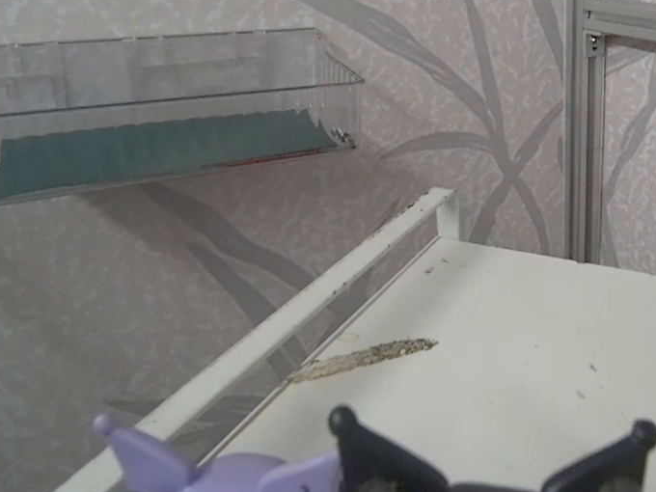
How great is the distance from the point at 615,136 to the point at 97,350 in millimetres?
539

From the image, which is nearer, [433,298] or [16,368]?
[433,298]

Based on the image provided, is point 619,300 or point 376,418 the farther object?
point 619,300

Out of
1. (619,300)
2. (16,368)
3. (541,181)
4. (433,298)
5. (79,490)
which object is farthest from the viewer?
(541,181)

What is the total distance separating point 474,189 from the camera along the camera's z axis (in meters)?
0.706

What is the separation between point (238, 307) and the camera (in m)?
0.666

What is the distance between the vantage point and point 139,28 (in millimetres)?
551

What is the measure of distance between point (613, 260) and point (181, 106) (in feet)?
1.633

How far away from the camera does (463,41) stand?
2.094ft

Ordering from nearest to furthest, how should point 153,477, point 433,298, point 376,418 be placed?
point 153,477
point 376,418
point 433,298

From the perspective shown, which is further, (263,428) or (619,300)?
(619,300)

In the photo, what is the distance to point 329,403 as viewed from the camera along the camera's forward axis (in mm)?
222

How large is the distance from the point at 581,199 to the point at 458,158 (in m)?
0.168

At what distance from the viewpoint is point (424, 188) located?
685 mm

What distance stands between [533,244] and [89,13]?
1.652 feet

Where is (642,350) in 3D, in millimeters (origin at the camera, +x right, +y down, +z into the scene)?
(109, 35, 217)

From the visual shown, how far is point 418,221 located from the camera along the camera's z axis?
27.7 cm

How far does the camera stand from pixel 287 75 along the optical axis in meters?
0.593

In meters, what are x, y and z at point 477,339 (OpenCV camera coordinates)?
(0.055, 0.032, 0.240)

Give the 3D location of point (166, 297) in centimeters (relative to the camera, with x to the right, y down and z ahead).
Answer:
(-13.3, 3.7, 64.1)

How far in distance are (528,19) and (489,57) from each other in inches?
2.35

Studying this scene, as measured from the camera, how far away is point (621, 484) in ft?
0.285

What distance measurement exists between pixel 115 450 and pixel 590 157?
0.667 m
